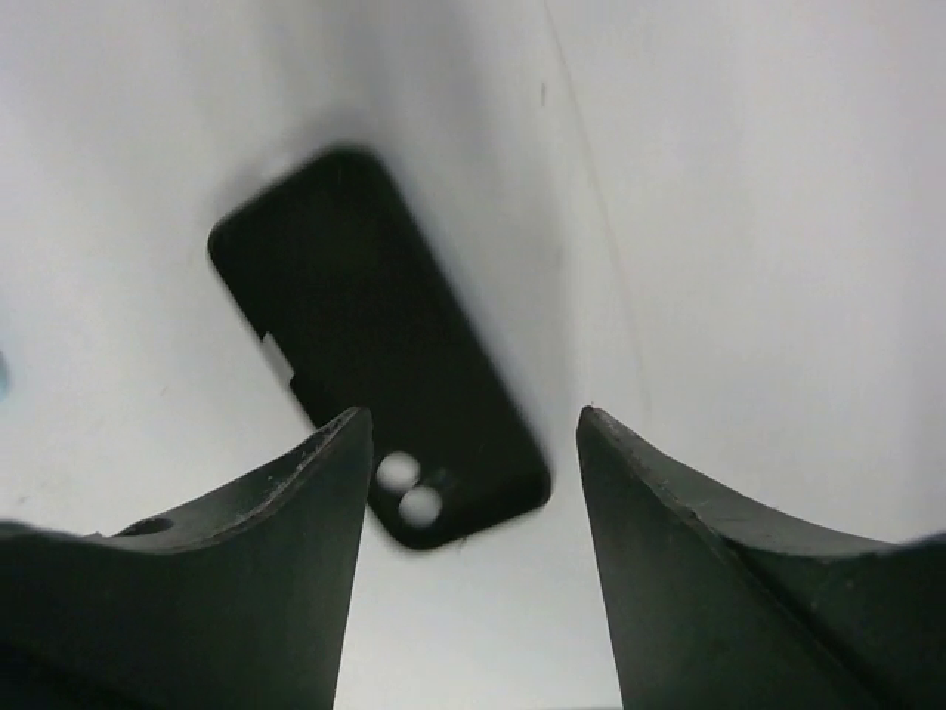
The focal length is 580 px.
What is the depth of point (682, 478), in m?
0.095
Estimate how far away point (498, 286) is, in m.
0.209
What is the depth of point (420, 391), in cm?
22.1
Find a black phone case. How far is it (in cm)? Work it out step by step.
Pixel: (322, 259)
Opposite edges: (280, 182), (479, 530)
Size in pixels = sqrt((479 - 280)^2 + (530 - 182)^2) = 401 px
Real size ≈ 15.4 cm
Distance from the camera = focal length * real size / size in pixels = 580 * 15.4 / 401 = 22.3 cm
